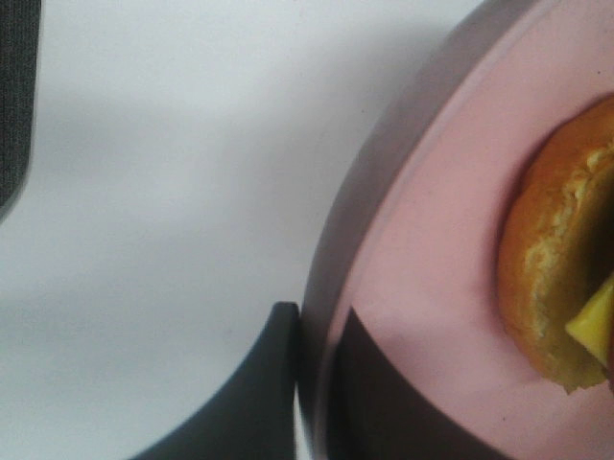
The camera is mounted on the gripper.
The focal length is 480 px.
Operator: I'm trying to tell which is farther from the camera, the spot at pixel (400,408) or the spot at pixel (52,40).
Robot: The spot at pixel (52,40)
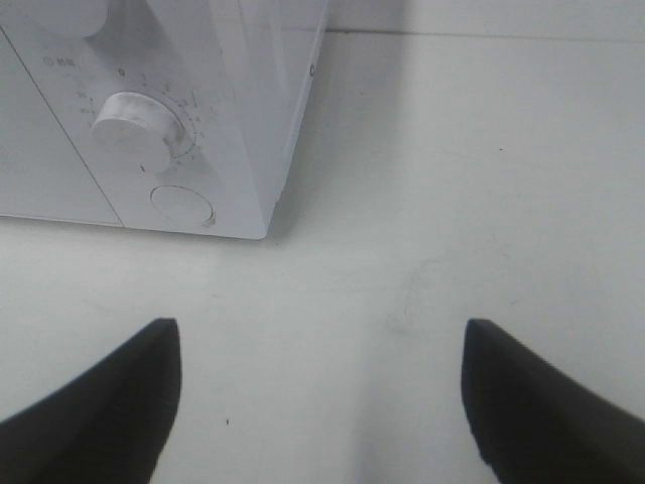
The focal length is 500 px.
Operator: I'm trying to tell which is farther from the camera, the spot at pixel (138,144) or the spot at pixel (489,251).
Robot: The spot at pixel (489,251)
